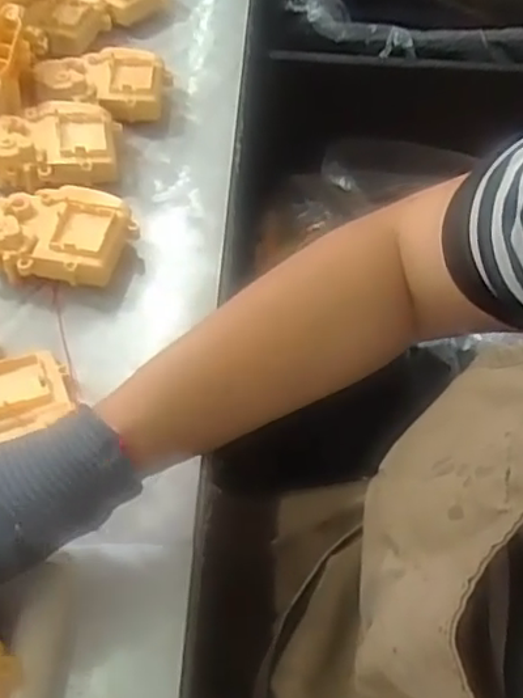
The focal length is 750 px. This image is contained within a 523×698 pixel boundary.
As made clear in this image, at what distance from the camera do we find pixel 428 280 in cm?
37.6

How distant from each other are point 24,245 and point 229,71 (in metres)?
0.31

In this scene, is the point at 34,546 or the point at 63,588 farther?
the point at 63,588

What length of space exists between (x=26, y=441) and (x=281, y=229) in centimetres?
61.9

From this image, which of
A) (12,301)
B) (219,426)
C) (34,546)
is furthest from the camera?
(12,301)

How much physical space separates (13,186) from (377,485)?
35.1 cm

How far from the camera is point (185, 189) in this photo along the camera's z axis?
1.896 feet

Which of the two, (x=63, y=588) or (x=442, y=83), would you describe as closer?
(x=63, y=588)

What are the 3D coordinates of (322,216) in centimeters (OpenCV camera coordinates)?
(7.3, -15.6, 89.1)

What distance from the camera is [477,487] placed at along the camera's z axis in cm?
27.8

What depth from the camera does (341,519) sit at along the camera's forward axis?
0.55 metres

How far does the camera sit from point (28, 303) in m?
0.50

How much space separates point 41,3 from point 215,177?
0.834 feet

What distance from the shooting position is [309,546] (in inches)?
21.33

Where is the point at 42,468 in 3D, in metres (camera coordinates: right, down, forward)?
(-0.089, 0.048, 0.307)

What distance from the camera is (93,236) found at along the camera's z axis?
502 mm

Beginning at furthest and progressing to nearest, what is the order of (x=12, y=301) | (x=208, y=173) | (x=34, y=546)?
(x=208, y=173) → (x=12, y=301) → (x=34, y=546)

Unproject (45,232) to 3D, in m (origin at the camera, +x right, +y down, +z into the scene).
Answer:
(-0.140, -0.075, 0.500)

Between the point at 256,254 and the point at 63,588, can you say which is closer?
the point at 63,588

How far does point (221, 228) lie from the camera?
55.9 cm

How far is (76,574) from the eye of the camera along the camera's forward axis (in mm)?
369

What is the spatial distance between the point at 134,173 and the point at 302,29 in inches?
16.23

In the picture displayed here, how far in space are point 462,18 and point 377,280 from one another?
1064 mm
